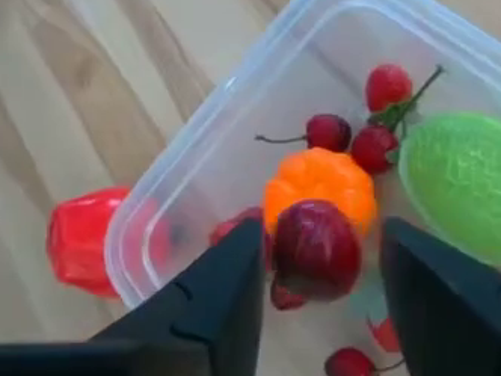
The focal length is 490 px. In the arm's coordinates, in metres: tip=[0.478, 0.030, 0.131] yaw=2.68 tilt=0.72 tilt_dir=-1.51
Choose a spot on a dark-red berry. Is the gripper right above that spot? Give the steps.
Dark-red berry: pixel (316, 246)
Going straight down, the gripper lands at: (335, 237)
Gap right in the picture: about -0.004 m
Gap up in the picture: about -0.002 m
Picture right, in the arm's axes = (cos(yaw), sin(yaw)) = (cos(2.68), sin(2.68)) = (-0.895, 0.445)
Picture up, in the arm's axes = (-sin(yaw), cos(yaw)) = (-0.445, -0.895)
Move = gap right * picture right + gap up * picture up = -0.004 * (-0.895, 0.445) + (-0.002) * (-0.445, -0.895) = (0.004, 0.000) m
New position = tip + move = (0.478, 0.030) + (0.004, 0.000) = (0.482, 0.030) m
Length of the move = sqrt(0.004^2 + 0.000^2) = 0.004 m
Lined up (within 0.02 m)? 0.004 < 0.02, so yes
